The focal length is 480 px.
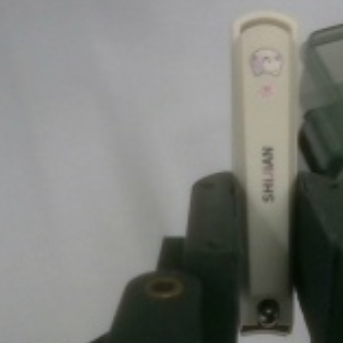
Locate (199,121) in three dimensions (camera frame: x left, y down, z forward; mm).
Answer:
(-14, -23, 217)

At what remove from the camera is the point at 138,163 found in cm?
21.1

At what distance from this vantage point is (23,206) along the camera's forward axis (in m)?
0.207

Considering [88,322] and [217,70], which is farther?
[217,70]

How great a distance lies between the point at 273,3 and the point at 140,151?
108mm

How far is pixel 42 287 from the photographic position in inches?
7.55

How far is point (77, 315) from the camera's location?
18.5cm

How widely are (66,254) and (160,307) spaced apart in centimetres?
13.9

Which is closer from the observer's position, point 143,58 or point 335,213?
point 335,213

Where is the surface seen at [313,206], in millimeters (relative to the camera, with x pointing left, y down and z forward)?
(-25, 6, 80)

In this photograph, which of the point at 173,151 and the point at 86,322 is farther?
the point at 173,151

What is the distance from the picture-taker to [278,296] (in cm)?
8.8

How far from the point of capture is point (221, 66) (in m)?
0.229

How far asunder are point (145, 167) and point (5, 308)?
0.079 m

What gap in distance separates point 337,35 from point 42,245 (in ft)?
0.480

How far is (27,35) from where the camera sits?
24.5 centimetres

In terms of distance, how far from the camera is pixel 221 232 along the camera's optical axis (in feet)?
0.251

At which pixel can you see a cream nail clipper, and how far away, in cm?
(263,151), 8.7 cm
